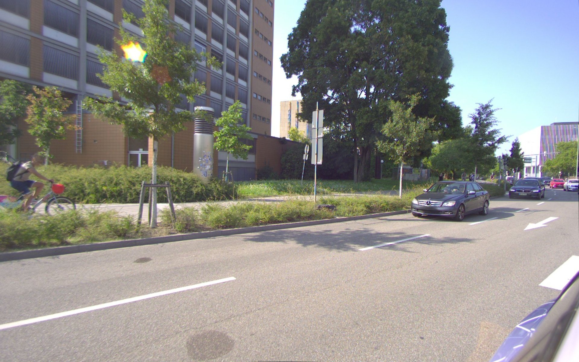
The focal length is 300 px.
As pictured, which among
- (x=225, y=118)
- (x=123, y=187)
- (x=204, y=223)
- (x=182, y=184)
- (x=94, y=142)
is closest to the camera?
(x=204, y=223)

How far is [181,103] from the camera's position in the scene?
7.70 meters

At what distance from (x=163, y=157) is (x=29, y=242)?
15.6 m

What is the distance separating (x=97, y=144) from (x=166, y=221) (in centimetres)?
1737

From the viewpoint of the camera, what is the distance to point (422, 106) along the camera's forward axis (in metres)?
26.6

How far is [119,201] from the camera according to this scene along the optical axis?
1194 cm

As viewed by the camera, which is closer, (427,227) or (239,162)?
(427,227)

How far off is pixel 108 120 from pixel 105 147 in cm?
1647

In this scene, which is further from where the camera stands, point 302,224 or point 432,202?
point 432,202

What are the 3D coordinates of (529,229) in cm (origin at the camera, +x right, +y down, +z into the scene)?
(710, 146, 871)

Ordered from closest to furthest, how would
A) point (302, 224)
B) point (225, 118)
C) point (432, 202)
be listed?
point (302, 224) < point (432, 202) < point (225, 118)

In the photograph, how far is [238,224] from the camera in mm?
8195

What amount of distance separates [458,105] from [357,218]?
22.1 m

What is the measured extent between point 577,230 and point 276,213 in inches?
351

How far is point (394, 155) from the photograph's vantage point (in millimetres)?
14804

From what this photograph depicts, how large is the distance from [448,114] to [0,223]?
28145mm

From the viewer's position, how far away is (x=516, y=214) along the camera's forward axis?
1239 cm

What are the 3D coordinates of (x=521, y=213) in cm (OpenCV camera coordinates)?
(1016, 148, 1290)

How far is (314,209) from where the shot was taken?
407 inches

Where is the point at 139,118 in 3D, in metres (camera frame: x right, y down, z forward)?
(-3.50, -1.36, 7.15)

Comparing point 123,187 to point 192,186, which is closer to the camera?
point 123,187

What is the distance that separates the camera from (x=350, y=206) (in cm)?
1160

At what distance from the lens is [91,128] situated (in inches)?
852
